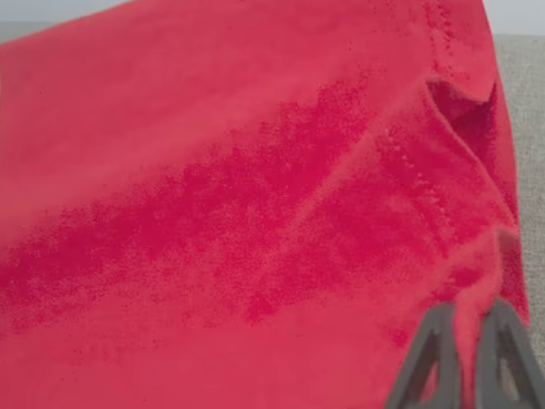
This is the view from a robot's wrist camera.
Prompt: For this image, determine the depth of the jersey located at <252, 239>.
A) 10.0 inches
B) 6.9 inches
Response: B) 6.9 inches

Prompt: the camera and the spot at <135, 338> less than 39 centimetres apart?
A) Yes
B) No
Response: A) Yes

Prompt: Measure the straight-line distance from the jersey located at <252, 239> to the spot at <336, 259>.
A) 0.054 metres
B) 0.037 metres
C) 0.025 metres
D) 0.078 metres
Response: C) 0.025 metres

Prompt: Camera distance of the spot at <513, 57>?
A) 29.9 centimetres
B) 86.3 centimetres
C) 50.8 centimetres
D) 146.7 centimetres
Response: A) 29.9 centimetres

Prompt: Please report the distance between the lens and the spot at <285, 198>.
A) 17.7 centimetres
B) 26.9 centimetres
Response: A) 17.7 centimetres

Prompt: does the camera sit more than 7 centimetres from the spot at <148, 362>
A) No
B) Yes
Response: B) Yes

